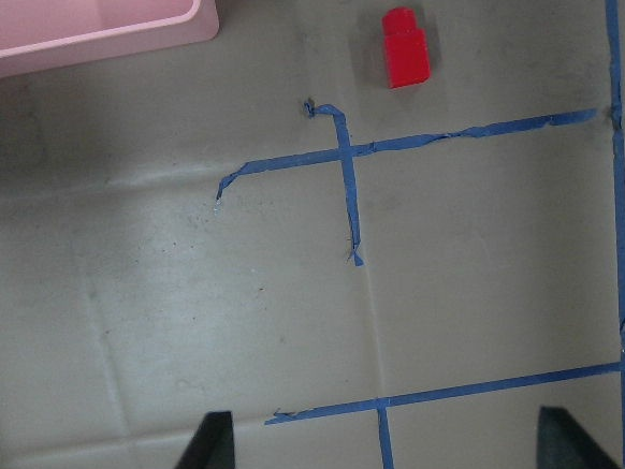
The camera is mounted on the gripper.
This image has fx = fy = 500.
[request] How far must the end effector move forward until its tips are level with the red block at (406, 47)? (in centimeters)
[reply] 25.0
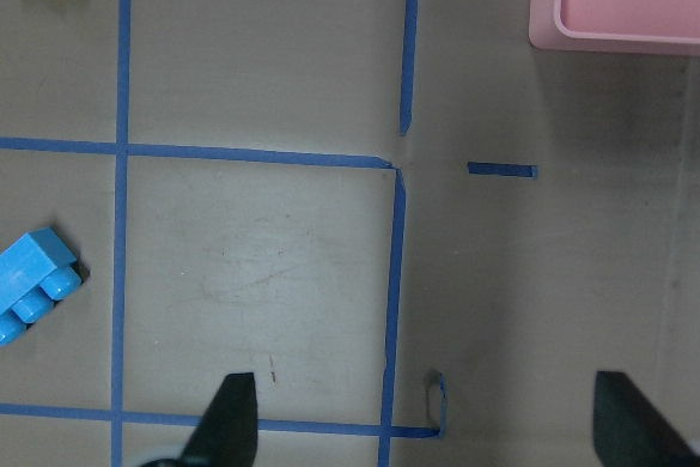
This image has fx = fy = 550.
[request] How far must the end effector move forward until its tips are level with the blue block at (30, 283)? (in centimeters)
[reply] 28.4
